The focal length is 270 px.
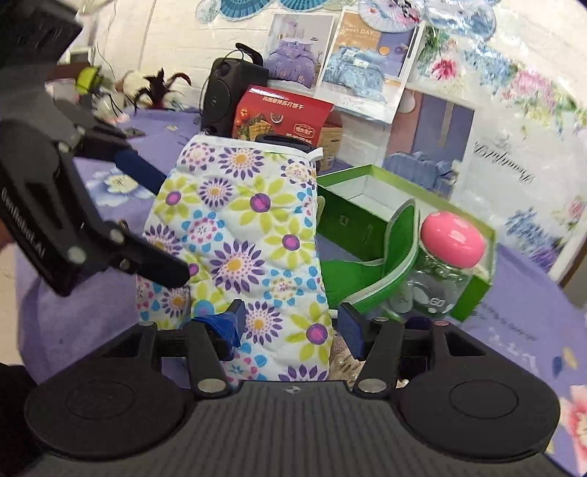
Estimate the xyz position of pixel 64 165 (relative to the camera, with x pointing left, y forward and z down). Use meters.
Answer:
(0.105, 0.089, -0.034)

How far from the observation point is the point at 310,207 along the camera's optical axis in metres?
0.202

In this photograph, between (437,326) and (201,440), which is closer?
(201,440)

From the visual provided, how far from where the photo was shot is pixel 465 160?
1.483 feet

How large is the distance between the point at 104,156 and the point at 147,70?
1.219 meters

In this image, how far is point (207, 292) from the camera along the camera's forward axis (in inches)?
6.69

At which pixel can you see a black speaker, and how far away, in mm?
(227,95), 595 mm

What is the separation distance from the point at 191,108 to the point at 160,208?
824mm

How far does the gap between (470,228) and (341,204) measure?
0.577 ft

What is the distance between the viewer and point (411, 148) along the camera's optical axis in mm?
532

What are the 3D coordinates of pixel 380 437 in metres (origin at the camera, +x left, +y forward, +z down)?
(-0.016, 0.038, 0.036)

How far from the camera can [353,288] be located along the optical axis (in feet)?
0.913

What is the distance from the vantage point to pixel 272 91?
22.30 inches

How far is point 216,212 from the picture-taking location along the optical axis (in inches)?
7.39

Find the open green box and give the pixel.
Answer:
(370,205)

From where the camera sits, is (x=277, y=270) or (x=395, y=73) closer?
(x=277, y=270)

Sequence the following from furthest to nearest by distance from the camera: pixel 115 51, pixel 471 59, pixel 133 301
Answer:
pixel 115 51 > pixel 471 59 > pixel 133 301

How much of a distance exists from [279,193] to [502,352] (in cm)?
32.5

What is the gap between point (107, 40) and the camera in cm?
110.6
